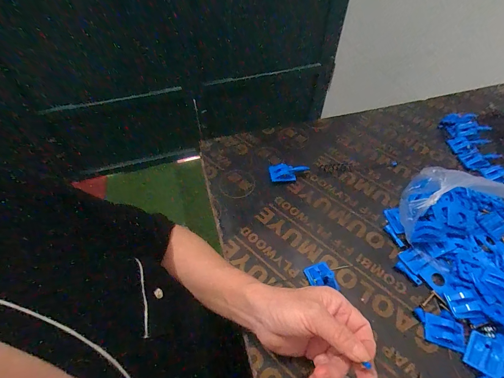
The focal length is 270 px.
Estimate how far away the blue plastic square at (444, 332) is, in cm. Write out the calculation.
Edge pixels: (423, 324), (465, 339)
Real span ≈ 5.6 cm
Span in pixels = sqrt((465 - 423)^2 + (339 - 324)^2) = 45 px
Depth = focal length * real span / span in pixels = 270 * 5.6 / 45 = 33.6 cm
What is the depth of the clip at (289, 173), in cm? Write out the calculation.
Edge pixels: (268, 170), (309, 169)
Real span ≈ 7.4 cm
Span in pixels = sqrt((309 - 268)^2 + (170 - 169)^2) = 41 px
Depth = focal length * real span / span in pixels = 270 * 7.4 / 41 = 48.7 cm
